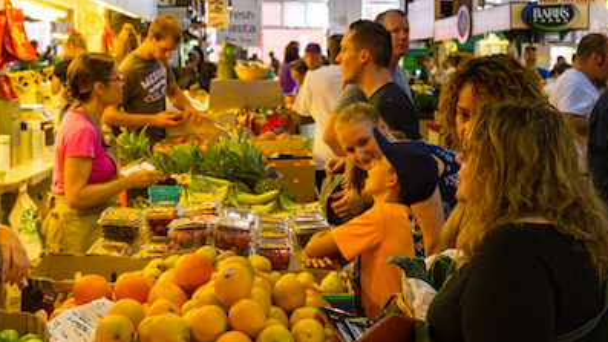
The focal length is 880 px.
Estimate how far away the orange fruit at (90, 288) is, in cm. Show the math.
Endpoints: (73, 290), (112, 290)
Actual size ≈ 10.5 cm
Apparent size = 112 − 73 = 39 px
Distance = focal length × actual size ÷ apparent size = 880 × 10.5 ÷ 39 = 236.9 cm
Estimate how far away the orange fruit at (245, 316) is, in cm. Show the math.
Endpoints: (249, 298), (249, 337)
Actual size ≈ 9.0 cm
Apparent size = 337 − 298 = 39 px
Distance = focal length × actual size ÷ apparent size = 880 × 9.0 ÷ 39 = 203.1 cm
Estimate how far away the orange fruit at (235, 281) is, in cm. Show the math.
Endpoints: (230, 263), (230, 306)
Actual size ≈ 10.4 cm
Apparent size = 306 − 263 = 43 px
Distance = focal length × actual size ÷ apparent size = 880 × 10.4 ÷ 43 = 212.8 cm
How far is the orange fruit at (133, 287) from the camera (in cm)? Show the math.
Endpoints: (114, 287), (152, 287)
Actual size ≈ 10.3 cm
Apparent size = 152 − 114 = 38 px
Distance = focal length × actual size ÷ apparent size = 880 × 10.3 ÷ 38 = 238.5 cm
